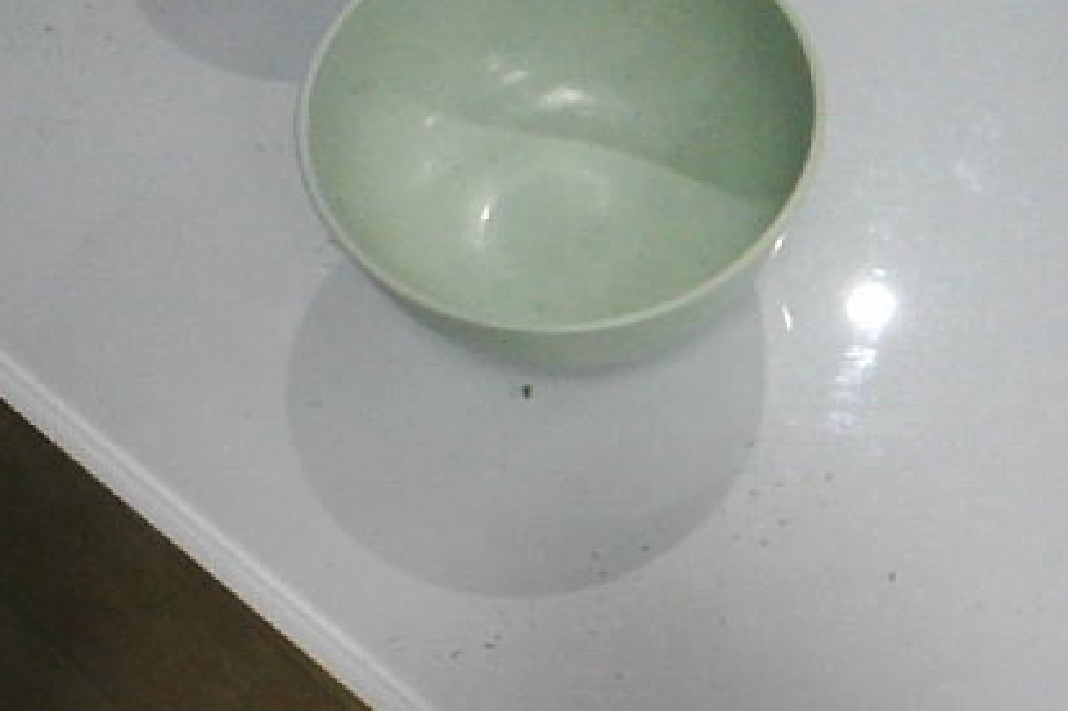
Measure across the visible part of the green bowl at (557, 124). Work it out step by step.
Real size ≈ 12.8 cm
Edges: (299, 146), (811, 146)
Size in pixels = 811 − 299 = 512 px
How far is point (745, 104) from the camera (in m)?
0.35
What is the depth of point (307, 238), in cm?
38.3
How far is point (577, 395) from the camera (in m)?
0.36
